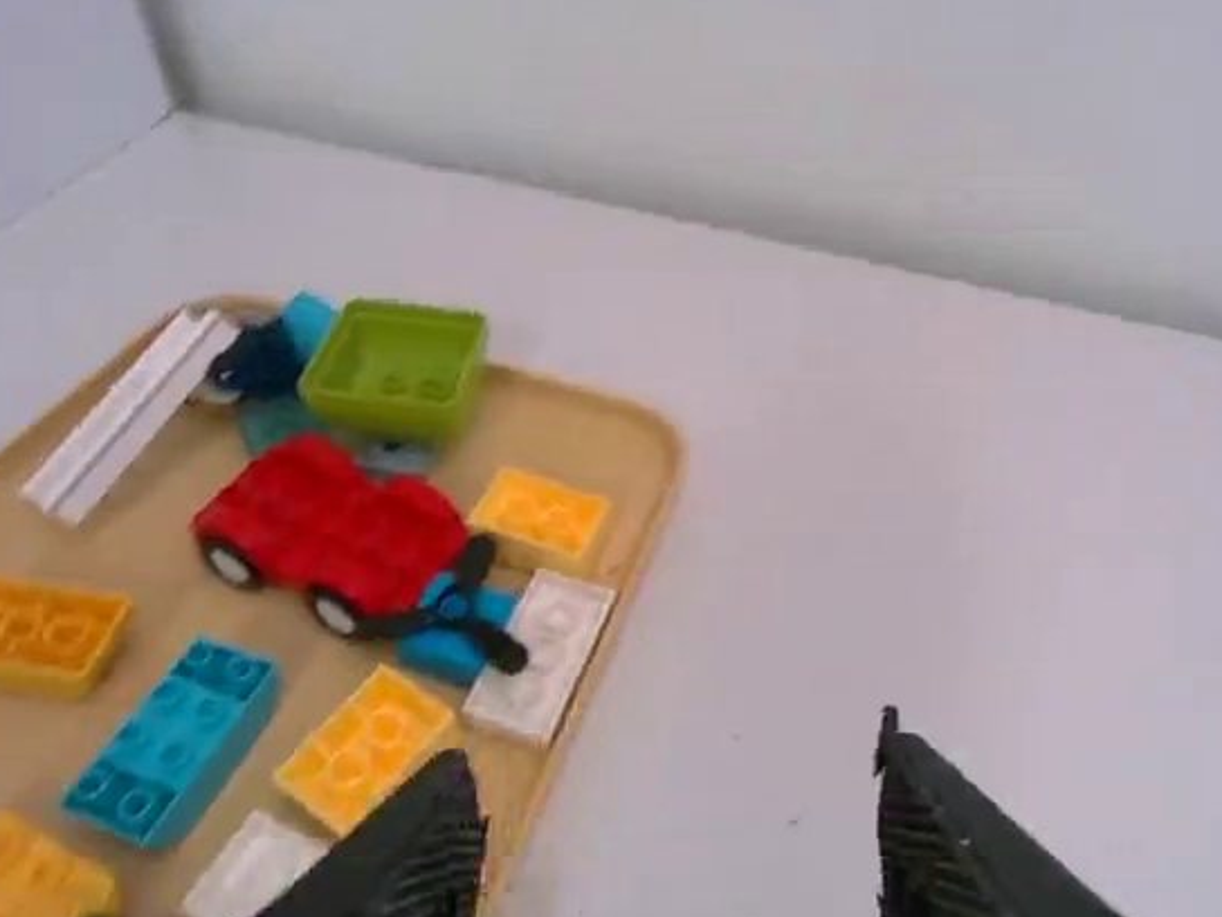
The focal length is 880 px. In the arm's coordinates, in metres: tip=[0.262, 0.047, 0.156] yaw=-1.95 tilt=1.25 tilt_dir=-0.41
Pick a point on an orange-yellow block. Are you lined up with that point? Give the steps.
Orange-yellow block: pixel (32, 632)
Spot straight below the gripper: below the picture
Offset right in the picture ~ -0.204 m
Offset up in the picture ~ 0.130 m
Picture right, in the arm's axes = (cos(yaw), sin(yaw)) = (cos(-1.95), sin(-1.95)) = (-0.370, -0.929)
Picture up, in the arm's axes = (-sin(yaw), cos(yaw)) = (0.929, -0.370)
Move = offset right * picture right + offset up * picture up = -0.204 * (-0.370, -0.929) + 0.130 * (0.929, -0.370) = (0.196, 0.141) m
Goal = tip + move = (0.262, 0.047) + (0.196, 0.141) = (0.458, 0.188) m
Distance to move = sqrt(0.196**2 + 0.141**2) = 0.241 m
Lined up (within 0.02 m)? 0.241 >= 0.02, so no
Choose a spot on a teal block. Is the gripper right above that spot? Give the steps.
Teal block: pixel (174, 742)
Spot straight below the gripper: below the picture
Offset right in the picture ~ -0.143 m
Offset up in the picture ~ 0.091 m
Picture right, in the arm's axes = (cos(yaw), sin(yaw)) = (cos(-1.95), sin(-1.95)) = (-0.370, -0.929)
Picture up, in the arm's axes = (-sin(yaw), cos(yaw)) = (0.929, -0.370)
Move = offset right * picture right + offset up * picture up = -0.143 * (-0.370, -0.929) + 0.091 * (0.929, -0.370) = (0.137, 0.099) m
Goal = tip + move = (0.262, 0.047) + (0.137, 0.099) = (0.399, 0.146) m
Distance to move = sqrt(0.137**2 + 0.099**2) = 0.169 m
Lined up (within 0.02 m)? 0.169 >= 0.02, so no
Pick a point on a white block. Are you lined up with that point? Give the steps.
White block: pixel (537, 655)
Spot straight below the gripper: below the picture
Offset right in the picture ~ -0.034 m
Offset up in the picture ~ 0.134 m
Picture right, in the arm's axes = (cos(yaw), sin(yaw)) = (cos(-1.95), sin(-1.95)) = (-0.370, -0.929)
Picture up, in the arm's axes = (-sin(yaw), cos(yaw)) = (0.929, -0.370)
Move = offset right * picture right + offset up * picture up = -0.034 * (-0.370, -0.929) + 0.134 * (0.929, -0.370) = (0.137, -0.018) m
Goal = tip + move = (0.262, 0.047) + (0.137, -0.018) = (0.399, 0.029) m
Distance to move = sqrt(0.137**2 + (-0.018)**2) = 0.138 m
Lined up (within 0.02 m)? 0.138 >= 0.02, so no
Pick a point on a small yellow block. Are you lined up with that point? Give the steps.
Small yellow block: pixel (537, 515)
Spot straight below the gripper: below the picture
Offset right in the picture ~ -0.040 m
Offset up in the picture ~ 0.189 m
Picture right, in the arm's axes = (cos(yaw), sin(yaw)) = (cos(-1.95), sin(-1.95)) = (-0.370, -0.929)
Picture up, in the arm's axes = (-sin(yaw), cos(yaw)) = (0.929, -0.370)
Move = offset right * picture right + offset up * picture up = -0.040 * (-0.370, -0.929) + 0.189 * (0.929, -0.370) = (0.190, -0.033) m
Goal = tip + move = (0.262, 0.047) + (0.190, -0.033) = (0.452, 0.014) m
Distance to move = sqrt(0.190**2 + (-0.033)**2) = 0.193 m
Lined up (within 0.02 m)? 0.193 >= 0.02, so no
